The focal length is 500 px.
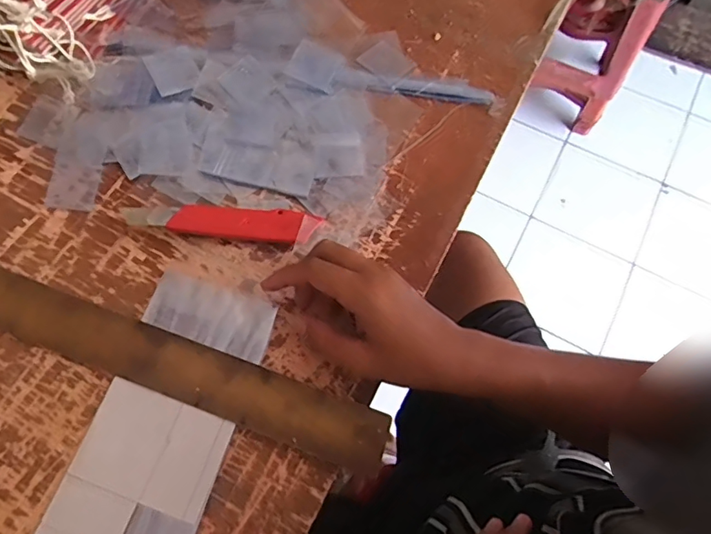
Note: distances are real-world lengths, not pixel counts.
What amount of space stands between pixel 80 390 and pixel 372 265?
255mm

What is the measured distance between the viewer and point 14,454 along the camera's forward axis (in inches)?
14.45

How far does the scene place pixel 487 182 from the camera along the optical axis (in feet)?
5.140

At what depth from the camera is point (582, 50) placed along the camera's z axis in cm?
173.7

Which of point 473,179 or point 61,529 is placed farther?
point 473,179

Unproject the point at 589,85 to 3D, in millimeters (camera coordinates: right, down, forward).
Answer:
(662, -517, 1491)

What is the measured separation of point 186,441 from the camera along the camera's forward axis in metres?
0.379

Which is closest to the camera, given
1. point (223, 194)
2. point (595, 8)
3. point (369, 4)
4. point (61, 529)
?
point (61, 529)

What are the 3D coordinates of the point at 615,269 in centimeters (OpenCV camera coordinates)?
(77.1, 0.6, 157.4)

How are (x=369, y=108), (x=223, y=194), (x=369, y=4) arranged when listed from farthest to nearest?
(x=369, y=4) > (x=369, y=108) > (x=223, y=194)

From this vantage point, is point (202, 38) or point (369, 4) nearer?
point (202, 38)

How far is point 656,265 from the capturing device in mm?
1543

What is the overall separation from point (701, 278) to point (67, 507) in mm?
1668

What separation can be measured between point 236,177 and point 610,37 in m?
1.630

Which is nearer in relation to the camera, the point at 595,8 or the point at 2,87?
the point at 2,87

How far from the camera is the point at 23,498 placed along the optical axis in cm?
35.9

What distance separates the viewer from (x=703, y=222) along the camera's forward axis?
1.586 metres

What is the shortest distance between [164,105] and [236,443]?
1.060ft

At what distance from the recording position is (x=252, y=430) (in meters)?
0.392

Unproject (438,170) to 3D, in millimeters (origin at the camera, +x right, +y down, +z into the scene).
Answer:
(80, -94, 500)

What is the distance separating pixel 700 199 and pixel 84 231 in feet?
5.630

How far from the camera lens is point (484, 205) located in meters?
1.592

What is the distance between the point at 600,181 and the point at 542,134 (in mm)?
229
